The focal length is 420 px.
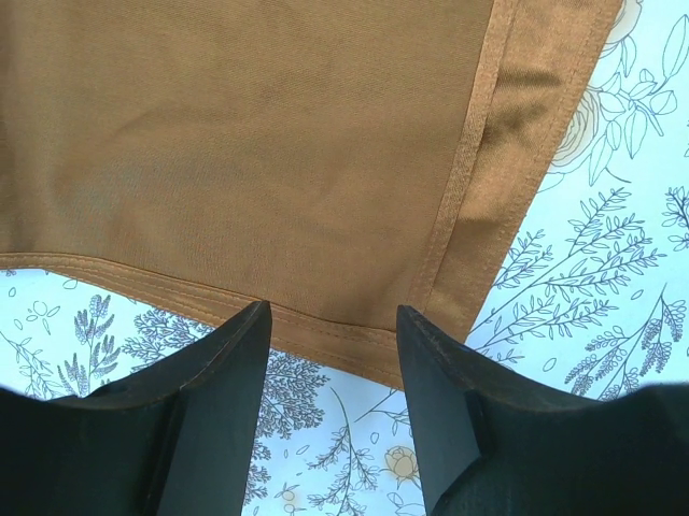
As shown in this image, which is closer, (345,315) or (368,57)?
(368,57)

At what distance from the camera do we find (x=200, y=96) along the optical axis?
6.87 inches

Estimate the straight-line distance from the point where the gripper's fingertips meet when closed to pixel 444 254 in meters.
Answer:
0.061

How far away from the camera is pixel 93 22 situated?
170 millimetres

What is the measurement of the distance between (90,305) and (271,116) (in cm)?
13.2

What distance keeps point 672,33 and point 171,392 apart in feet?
0.650

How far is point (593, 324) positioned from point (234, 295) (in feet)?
0.533

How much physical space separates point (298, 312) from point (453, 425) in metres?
0.126

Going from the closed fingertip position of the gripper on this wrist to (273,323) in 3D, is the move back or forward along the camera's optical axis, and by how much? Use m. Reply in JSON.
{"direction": "forward", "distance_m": 0.050}

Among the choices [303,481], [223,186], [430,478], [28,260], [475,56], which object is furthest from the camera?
[303,481]

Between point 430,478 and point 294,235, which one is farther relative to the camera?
point 294,235

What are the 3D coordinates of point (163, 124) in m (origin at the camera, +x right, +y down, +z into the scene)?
(-0.074, -0.059, 0.180)

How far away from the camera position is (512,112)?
0.163 meters

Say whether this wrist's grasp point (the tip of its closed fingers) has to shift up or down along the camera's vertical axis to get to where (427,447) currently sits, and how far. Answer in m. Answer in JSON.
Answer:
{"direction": "down", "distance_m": 0.026}

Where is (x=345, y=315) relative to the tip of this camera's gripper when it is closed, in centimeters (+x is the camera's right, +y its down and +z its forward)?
(0.6, 0.7, 4.6)

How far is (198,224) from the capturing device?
0.191 meters

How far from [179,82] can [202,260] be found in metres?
0.077

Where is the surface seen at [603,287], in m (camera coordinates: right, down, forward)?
(0.115, 0.011, 0.179)

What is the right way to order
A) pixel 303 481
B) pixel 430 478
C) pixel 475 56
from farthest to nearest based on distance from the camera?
pixel 303 481 > pixel 475 56 > pixel 430 478

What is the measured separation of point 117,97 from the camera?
0.178 metres

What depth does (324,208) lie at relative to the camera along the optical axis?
0.597ft

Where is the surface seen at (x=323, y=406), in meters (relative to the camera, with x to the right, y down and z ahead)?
(-0.006, 0.073, 0.212)

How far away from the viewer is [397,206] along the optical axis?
178 mm

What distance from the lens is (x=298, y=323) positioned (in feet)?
0.651

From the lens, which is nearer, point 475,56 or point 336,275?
point 475,56

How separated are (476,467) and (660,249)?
0.524 feet

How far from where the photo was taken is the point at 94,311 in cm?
21.1
